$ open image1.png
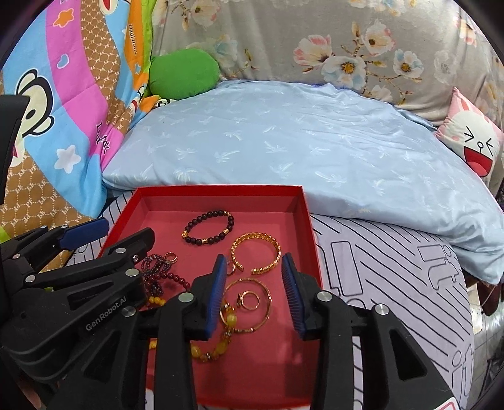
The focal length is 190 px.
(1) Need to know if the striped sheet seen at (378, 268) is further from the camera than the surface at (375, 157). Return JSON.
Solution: {"value": false}
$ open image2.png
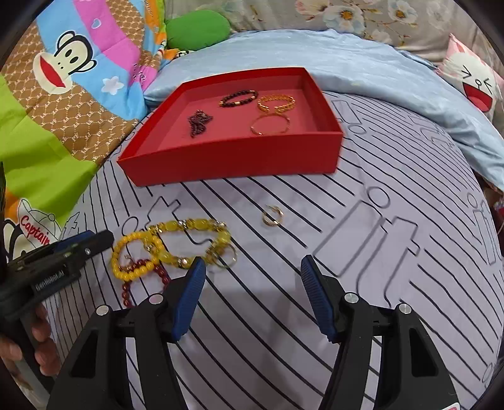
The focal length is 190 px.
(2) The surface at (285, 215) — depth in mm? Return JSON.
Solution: {"value_mm": 167}
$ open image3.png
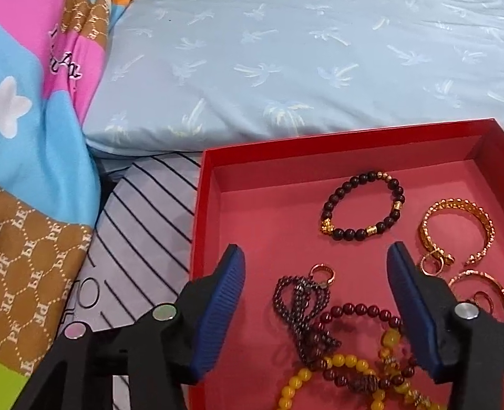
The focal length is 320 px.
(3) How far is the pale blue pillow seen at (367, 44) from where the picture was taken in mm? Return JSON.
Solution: {"value_mm": 312}
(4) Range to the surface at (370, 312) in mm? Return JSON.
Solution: {"value_mm": 176}
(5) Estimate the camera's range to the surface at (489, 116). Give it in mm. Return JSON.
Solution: {"value_mm": 220}
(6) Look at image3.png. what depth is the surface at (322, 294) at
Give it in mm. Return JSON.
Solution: {"value_mm": 198}
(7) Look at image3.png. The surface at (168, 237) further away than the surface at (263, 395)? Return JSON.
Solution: {"value": true}
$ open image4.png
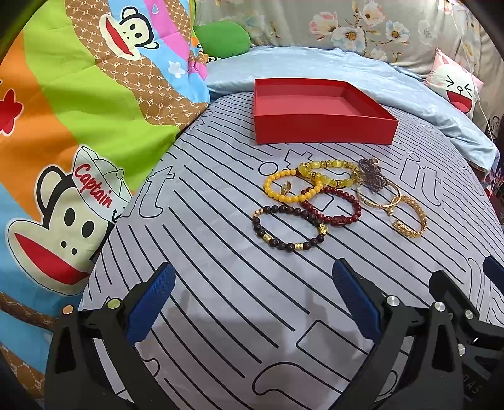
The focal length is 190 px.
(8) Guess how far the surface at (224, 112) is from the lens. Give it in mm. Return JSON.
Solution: {"value_mm": 380}
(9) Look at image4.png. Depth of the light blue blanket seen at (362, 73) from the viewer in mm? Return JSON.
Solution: {"value_mm": 527}
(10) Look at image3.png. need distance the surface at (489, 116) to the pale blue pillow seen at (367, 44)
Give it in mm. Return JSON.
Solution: {"value_mm": 162}
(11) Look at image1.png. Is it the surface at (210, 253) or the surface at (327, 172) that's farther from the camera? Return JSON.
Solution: {"value": "surface at (327, 172)"}
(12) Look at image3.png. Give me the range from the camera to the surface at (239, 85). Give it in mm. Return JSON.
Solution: {"value_mm": 287}
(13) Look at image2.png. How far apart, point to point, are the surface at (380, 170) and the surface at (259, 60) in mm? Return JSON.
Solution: {"value_mm": 377}
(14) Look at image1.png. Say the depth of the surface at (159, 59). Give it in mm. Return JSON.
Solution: {"value_mm": 601}
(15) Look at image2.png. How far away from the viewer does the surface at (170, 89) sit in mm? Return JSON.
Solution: {"value_mm": 355}
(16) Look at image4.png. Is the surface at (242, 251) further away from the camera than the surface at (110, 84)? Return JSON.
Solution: {"value": false}
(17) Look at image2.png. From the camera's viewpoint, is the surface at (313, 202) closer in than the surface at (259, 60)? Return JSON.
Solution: {"value": true}
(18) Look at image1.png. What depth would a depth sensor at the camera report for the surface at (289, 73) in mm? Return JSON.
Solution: {"value_mm": 746}
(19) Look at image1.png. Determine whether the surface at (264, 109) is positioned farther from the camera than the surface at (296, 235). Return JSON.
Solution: {"value": true}
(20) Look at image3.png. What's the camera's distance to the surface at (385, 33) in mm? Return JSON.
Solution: {"value_mm": 323}
